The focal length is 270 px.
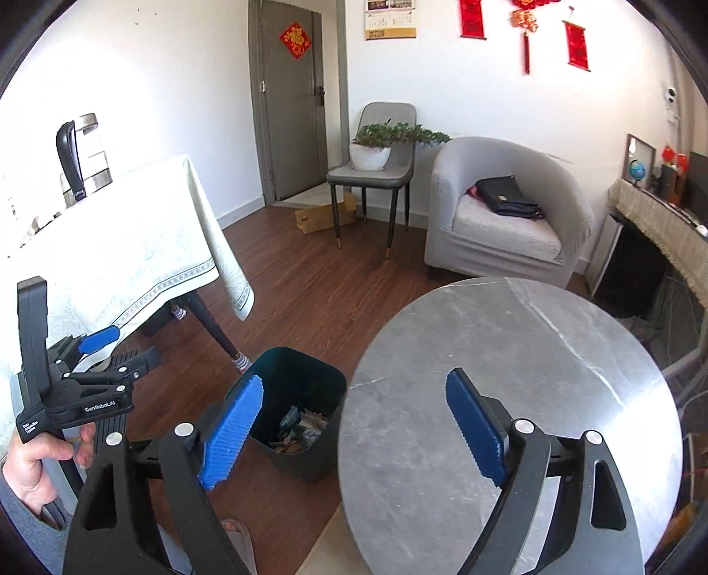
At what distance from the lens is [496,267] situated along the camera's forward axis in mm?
1010

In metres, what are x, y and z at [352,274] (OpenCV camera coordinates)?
(-0.005, -0.117, 1.325)

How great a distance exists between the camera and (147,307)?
0.445 meters

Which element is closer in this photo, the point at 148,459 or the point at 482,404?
the point at 148,459

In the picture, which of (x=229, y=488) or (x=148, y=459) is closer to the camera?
(x=148, y=459)

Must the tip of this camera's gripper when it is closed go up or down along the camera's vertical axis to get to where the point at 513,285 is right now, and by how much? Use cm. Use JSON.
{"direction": "up", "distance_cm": 5.6}

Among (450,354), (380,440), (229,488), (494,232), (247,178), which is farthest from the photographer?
(247,178)

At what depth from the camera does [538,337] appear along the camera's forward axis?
28.6 centimetres

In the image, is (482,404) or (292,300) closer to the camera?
(482,404)

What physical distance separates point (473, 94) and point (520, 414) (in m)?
1.586

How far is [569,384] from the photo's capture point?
0.738ft

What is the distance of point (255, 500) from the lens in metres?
0.533

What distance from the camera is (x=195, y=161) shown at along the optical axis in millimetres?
1499

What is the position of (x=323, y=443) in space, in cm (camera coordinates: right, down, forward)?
(-5.7, 28.0, 46.9)

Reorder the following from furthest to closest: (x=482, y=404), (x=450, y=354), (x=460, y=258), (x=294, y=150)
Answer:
(x=294, y=150) → (x=460, y=258) → (x=450, y=354) → (x=482, y=404)

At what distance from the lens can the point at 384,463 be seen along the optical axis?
0.624 feet

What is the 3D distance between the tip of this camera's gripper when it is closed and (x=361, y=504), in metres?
0.125

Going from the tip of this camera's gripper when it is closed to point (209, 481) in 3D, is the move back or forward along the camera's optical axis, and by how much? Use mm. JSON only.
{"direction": "back", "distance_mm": 69}

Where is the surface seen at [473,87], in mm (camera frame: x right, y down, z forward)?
(658, -1159, 1044)

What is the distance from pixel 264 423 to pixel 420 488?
58.0 centimetres

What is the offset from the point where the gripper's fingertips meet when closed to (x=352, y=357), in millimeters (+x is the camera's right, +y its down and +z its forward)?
(-6, 169, 799)

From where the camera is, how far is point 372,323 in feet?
3.453

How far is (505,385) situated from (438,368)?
0.248 feet

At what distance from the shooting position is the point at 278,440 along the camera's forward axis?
645 mm

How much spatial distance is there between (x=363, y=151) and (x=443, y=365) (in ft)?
4.158

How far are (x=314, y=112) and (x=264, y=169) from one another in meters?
0.832

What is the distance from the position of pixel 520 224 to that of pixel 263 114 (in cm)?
205.3
